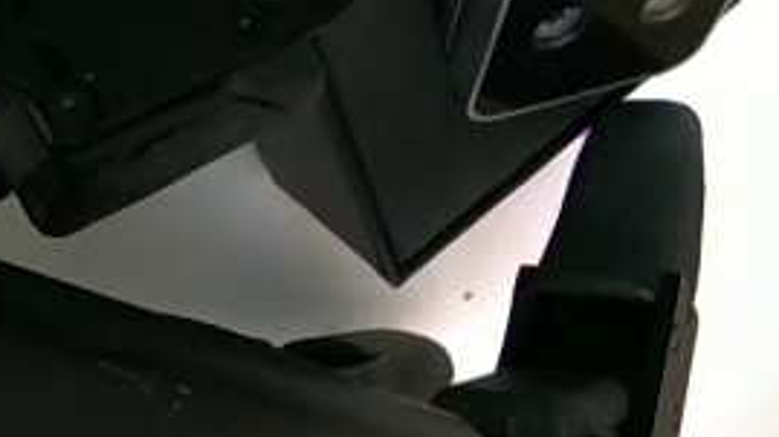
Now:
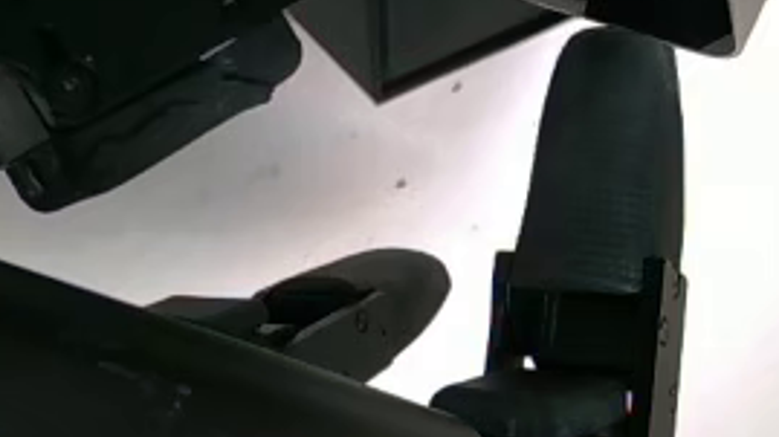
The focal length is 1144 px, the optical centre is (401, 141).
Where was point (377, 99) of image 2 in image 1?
[395, 283]
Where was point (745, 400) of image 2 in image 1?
out of view
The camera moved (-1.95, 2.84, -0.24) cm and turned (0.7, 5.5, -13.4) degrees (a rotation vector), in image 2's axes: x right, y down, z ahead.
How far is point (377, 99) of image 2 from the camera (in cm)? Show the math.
In image 1: (395, 283)
Lens distortion: small
Corrected for the turn = (395, 283) rotated by (-0.7, -5.5, 13.4) degrees = (251, 280)
Parallax in y = 280 - 99 = 181 px
Pixels from centre = 280 - 141 = 139 px
Depth = (focal length * move down - pixels from centre * move ahead) / parallax = (1144 * 2.84 - 139 * (-0.24)) / 181 = (3248.96 - (-33.36)) / 181 = 3282.32 / 181 = 18.1 cm
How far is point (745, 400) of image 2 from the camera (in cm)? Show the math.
In image 1: out of view, so can't triangulate
Depth by eye: about 53.7 cm
